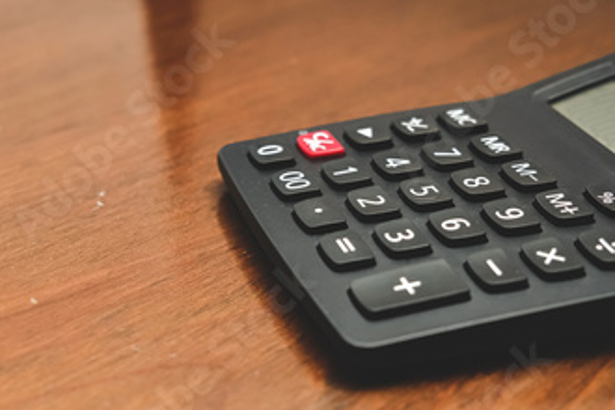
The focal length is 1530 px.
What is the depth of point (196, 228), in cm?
39.1
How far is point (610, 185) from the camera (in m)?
0.370
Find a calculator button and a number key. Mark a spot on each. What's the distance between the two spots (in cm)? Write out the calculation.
Calculator button: pixel (409, 289), depth ≈ 33.8 cm
Number key: pixel (401, 239), depth ≈ 35.2 cm
Gap in the image plane ≈ 1.0 cm
Depth gap = 35.2 - 33.8 = 1.4 cm
Straight-line distance = √(gap in the image plane² + depth gap²) = √(1.0² + 1.4²) = 1.7 cm
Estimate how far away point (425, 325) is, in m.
0.334
